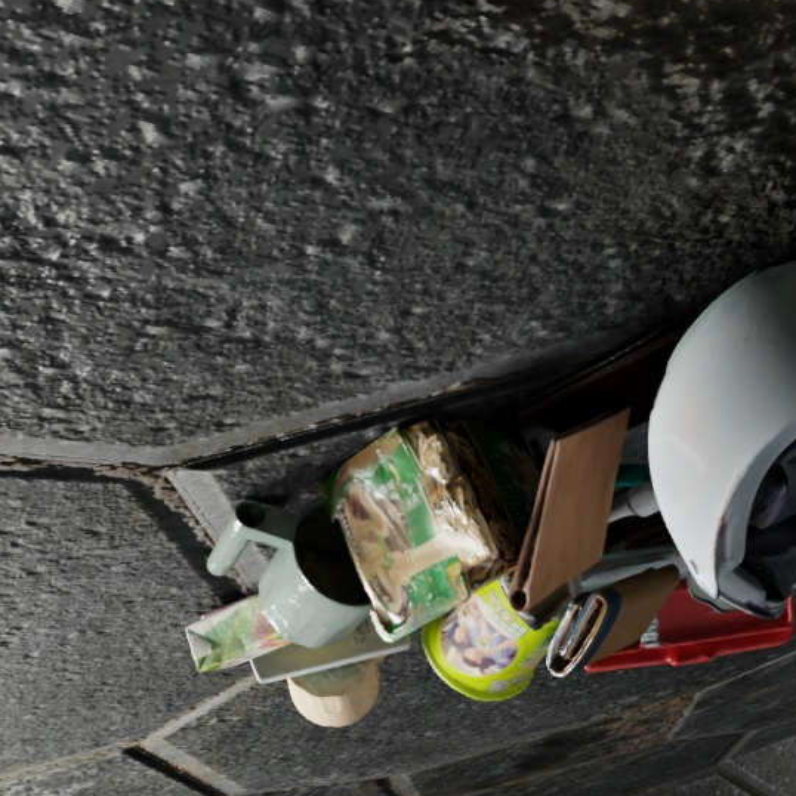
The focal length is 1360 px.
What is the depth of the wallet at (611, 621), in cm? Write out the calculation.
Opposite edges: (549, 646), (678, 583)
Physical size ≈ 11.9 cm
Apparent size = √((678 − 549)² + (646 − 583)²) = 144 px
Depth = focal length × physical size ÷ apparent size = 1360 × 11.9 ÷ 144 = 112.4 cm
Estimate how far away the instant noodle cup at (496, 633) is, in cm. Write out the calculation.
Opposite edges: (509, 578), (434, 672)
Physical size ≈ 10.2 cm
Apparent size = √((509 − 434)² + (672 − 578)²) = 120 px
Depth = focal length × physical size ÷ apparent size = 1360 × 10.2 ÷ 120 = 115.6 cm
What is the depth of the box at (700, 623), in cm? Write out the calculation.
Opposite edges: (596, 658), (787, 642)
Physical size ≈ 17.0 cm
Apparent size = √((787 − 596)² + (658 − 642)²) = 192 px
Depth = focal length × physical size ÷ apparent size = 1360 × 17.0 ÷ 192 = 120.4 cm
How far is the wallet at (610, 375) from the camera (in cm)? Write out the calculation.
Opposite edges: (509, 420), (686, 327)
Physical size ≈ 12.6 cm
Apparent size = √((686 − 509)² + (420 − 327)²) = 200 px
Depth = focal length × physical size ÷ apparent size = 1360 × 12.6 ÷ 200 = 85.7 cm
